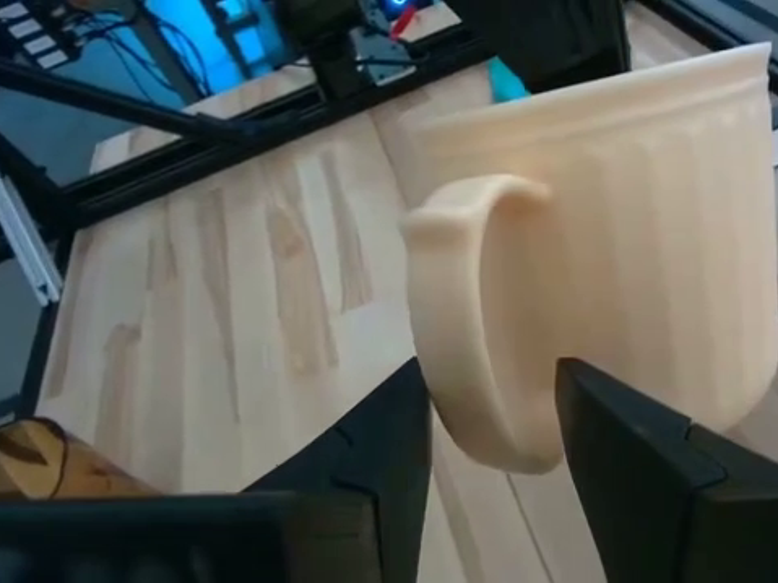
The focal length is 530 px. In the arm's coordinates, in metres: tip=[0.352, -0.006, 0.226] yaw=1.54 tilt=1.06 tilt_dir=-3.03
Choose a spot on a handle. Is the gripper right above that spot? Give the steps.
Handle: at (486, 361)
Going straight down, the gripper lands at: (508, 382)
Error right in the image ≈ -0.001 m
Error up in the image ≈ -0.008 m (measured in the arm's xy plane; from this camera angle, the point appears above the landing spot)
Image right, in the arm's axes = (cos(yaw), sin(yaw)) = (cos(1.54), sin(1.54)) = (0.031, 1.000)
Image up, in the arm's axes = (-sin(yaw), cos(yaw)) = (-1.000, 0.031)
Move = error right × image right + error up × image up = -0.001 × (0.031, 1.000) + (-0.008) × (-1.000, 0.031) = (0.008, -0.001) m
Target = tip + move = (0.352, -0.006) + (0.008, -0.001) = (0.360, -0.007) m
Distance to move = √(0.008² + (-0.001)²) = 0.008 m
Lined up (within 0.02 m)? 0.008 < 0.02, so yes
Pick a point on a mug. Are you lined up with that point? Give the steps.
Mug: at (592, 231)
Going straight down, the gripper lands at: (508, 382)
Error right in the image ≈ 0.021 m
Error up in the image ≈ 0.021 m
Image right, in the arm's axes = (cos(yaw), sin(yaw)) = (cos(1.54), sin(1.54)) = (0.031, 1.000)
Image up, in the arm's axes = (-sin(yaw), cos(yaw)) = (-1.000, 0.031)
Move = error right × image right + error up × image up = 0.021 × (0.031, 1.000) + 0.021 × (-1.000, 0.031) = (-0.020, 0.022) m
Target = tip + move = (0.352, -0.006) + (-0.020, 0.022) = (0.332, 0.016) m
Distance to move = √((-0.020)² + 0.022²) = 0.030 m
Lined up (within 0.02 m)? 0.030 ≥ 0.02, so no
